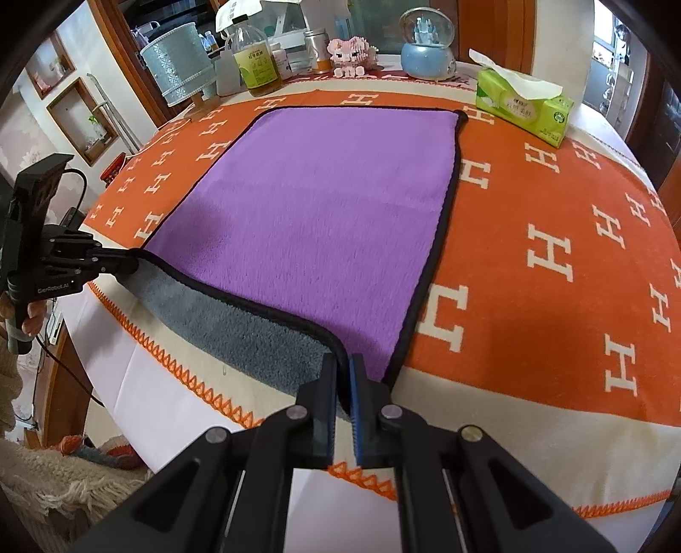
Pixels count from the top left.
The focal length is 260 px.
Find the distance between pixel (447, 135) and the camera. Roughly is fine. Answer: The distance between the lens and pixel (447, 135) is 9 inches.
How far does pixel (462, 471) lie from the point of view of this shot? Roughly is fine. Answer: From where the picture was taken, pixel (462, 471) is about 2 inches away.
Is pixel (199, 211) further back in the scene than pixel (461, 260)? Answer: Yes.
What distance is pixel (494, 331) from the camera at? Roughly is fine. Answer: Along the camera's viewing axis, pixel (494, 331) is 6 inches out.
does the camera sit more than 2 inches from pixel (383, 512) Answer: Yes.
